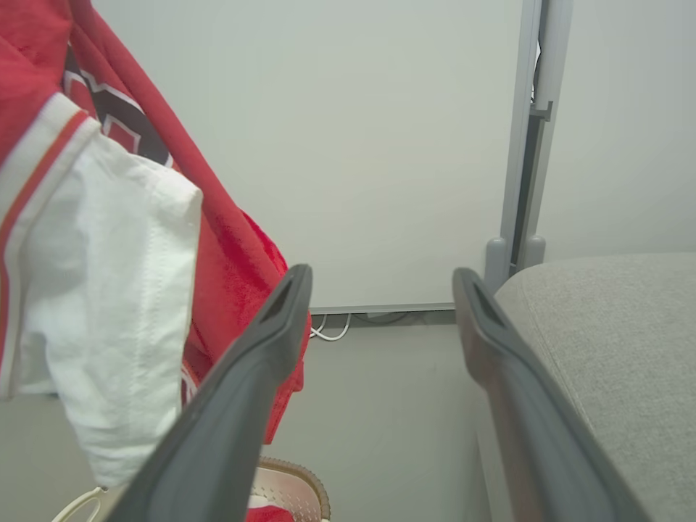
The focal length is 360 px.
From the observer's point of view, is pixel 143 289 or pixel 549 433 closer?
pixel 549 433

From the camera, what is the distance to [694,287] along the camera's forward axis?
0.310 meters

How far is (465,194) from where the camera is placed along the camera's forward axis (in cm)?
67.0

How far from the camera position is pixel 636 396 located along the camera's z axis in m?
0.232

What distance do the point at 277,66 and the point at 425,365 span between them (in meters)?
0.638

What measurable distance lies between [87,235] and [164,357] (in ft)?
0.176

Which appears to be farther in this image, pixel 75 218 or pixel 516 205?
pixel 516 205

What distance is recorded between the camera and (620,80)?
535 millimetres

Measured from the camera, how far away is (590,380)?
10.24 inches

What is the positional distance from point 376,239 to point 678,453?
1.935 ft

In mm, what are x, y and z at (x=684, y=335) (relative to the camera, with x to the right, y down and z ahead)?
(279, 62, 260)

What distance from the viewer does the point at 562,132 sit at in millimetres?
591

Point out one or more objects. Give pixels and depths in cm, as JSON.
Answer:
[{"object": "hanging garment", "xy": [90, 261], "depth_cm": 13.6}, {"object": "seat", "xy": [685, 348], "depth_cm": 24.9}]

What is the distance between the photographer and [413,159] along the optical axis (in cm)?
65.0

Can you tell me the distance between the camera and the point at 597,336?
0.290 m

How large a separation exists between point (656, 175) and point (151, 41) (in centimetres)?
93.2

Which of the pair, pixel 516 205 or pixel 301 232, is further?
pixel 301 232

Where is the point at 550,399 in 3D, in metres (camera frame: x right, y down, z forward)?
(0.036, 0.025, 0.060)
